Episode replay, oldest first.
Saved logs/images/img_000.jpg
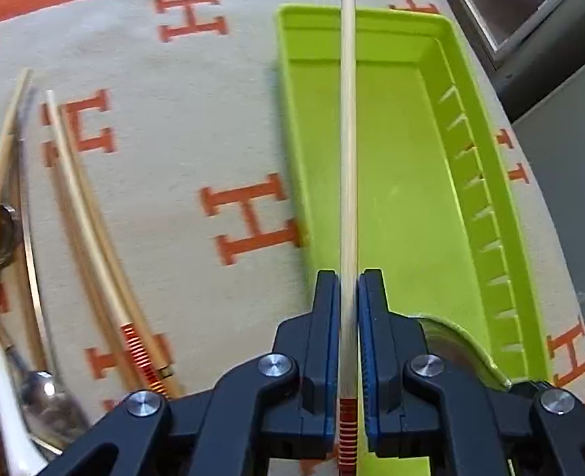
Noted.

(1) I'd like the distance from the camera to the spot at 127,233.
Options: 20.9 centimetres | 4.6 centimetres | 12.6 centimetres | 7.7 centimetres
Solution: 20.9 centimetres
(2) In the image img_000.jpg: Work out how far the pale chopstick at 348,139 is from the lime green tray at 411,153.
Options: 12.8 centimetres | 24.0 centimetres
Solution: 12.8 centimetres
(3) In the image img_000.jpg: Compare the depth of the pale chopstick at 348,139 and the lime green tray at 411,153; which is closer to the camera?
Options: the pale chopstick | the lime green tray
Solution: the pale chopstick
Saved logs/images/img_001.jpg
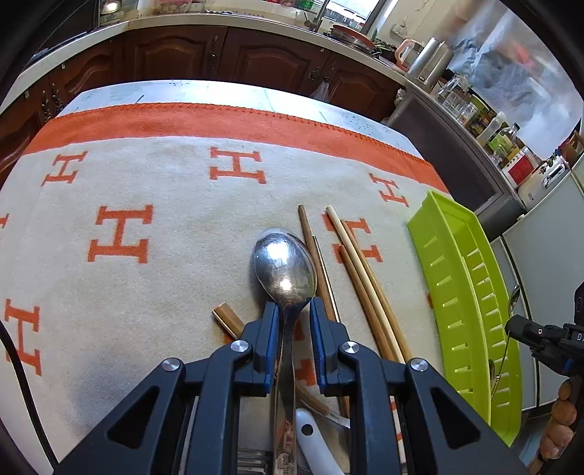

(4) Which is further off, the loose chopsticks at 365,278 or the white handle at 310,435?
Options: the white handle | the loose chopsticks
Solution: the loose chopsticks
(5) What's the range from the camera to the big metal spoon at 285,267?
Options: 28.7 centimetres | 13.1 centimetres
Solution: 13.1 centimetres
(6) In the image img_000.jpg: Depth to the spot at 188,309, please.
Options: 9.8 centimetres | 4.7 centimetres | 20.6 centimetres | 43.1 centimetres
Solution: 20.6 centimetres
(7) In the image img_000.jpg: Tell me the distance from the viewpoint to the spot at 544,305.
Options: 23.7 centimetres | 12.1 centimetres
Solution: 23.7 centimetres
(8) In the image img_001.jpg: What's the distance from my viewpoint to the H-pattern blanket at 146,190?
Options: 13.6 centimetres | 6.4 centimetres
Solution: 13.6 centimetres
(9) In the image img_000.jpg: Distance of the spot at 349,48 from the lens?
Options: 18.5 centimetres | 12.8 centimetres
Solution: 12.8 centimetres
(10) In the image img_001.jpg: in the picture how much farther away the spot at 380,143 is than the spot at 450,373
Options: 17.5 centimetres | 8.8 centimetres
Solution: 17.5 centimetres
